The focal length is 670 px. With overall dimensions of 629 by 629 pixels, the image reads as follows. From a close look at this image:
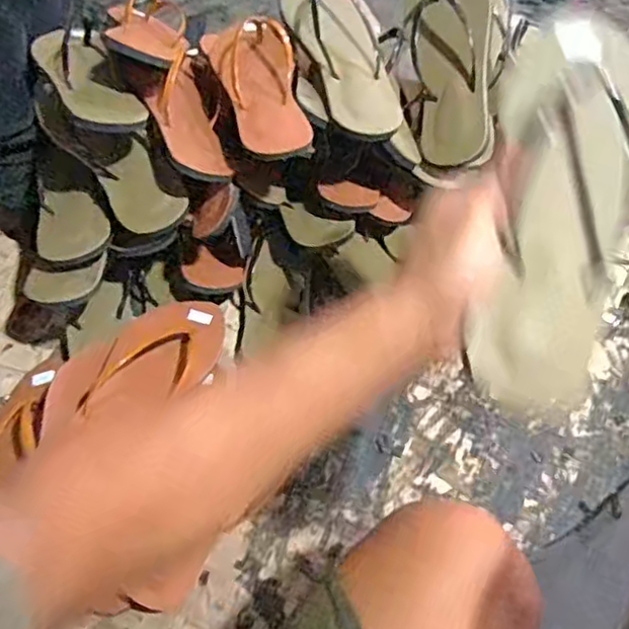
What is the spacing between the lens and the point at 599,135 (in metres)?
0.374

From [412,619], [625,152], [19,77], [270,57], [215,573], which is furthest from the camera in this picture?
[19,77]

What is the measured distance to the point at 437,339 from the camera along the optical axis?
0.371 m

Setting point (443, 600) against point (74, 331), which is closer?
point (443, 600)

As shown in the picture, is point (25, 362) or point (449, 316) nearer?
point (449, 316)

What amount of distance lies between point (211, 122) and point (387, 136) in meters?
0.186

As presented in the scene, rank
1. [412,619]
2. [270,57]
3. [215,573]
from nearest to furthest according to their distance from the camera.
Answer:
1. [412,619]
2. [215,573]
3. [270,57]

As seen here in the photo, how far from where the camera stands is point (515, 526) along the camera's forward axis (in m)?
0.621

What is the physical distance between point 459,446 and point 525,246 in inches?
13.14

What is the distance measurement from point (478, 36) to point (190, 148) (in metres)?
0.327

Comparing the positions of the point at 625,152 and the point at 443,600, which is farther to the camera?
the point at 443,600

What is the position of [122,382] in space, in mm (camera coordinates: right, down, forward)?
(-189, 65, 671)

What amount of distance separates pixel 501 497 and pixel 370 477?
0.408 feet

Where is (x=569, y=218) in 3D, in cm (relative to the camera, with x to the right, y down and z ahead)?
(14.9, -5.6, 38.2)

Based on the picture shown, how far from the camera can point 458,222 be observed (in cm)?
36.8

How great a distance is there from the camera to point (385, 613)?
41.0 centimetres

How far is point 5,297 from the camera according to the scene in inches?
31.46

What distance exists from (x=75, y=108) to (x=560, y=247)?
1.530ft

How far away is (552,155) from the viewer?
0.380 m

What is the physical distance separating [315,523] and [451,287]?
1.151ft

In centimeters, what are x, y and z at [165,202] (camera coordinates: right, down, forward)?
(-15.2, -11.6, 68.3)

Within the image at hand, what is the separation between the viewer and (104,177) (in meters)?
0.688

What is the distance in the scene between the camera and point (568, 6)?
104.2 cm
